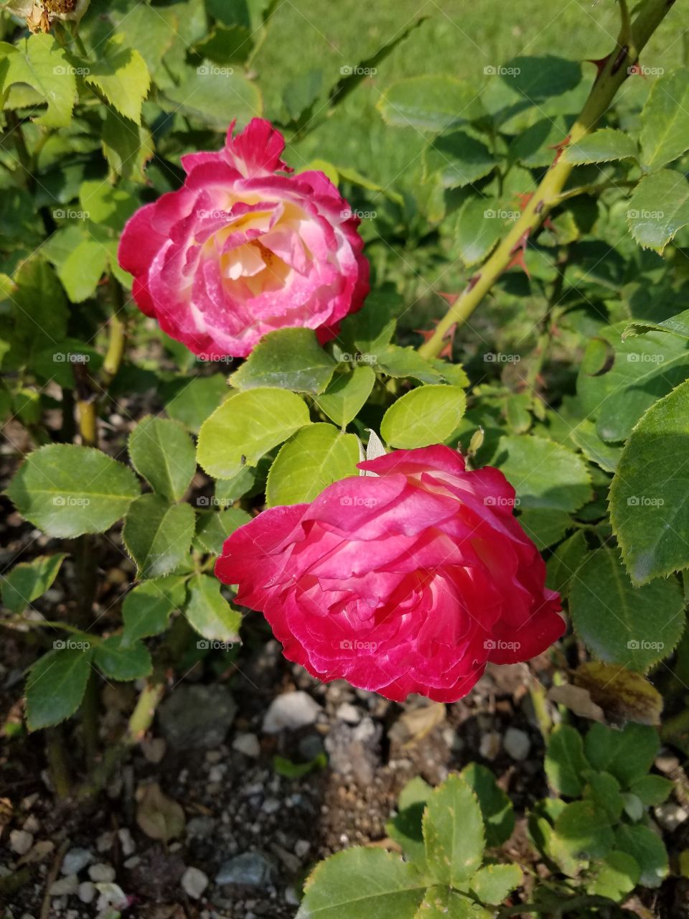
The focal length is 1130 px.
would the gray stone seen at [197, 716] be more than 0.55 inches across
Return a boolean.
True
Would the green leaf seen at [72, 490] go between two walls 2.5 inches apart? Return a boolean.
True
Looking at the picture, what's the actual width of the pebble seen at [291, 712]? Tell me briefly.
Somewhere near 0.7 inches.
Give me a length estimate for the green leaf seen at [72, 490]. Tell me briefly.
Roughly 1.8 inches at its longest.
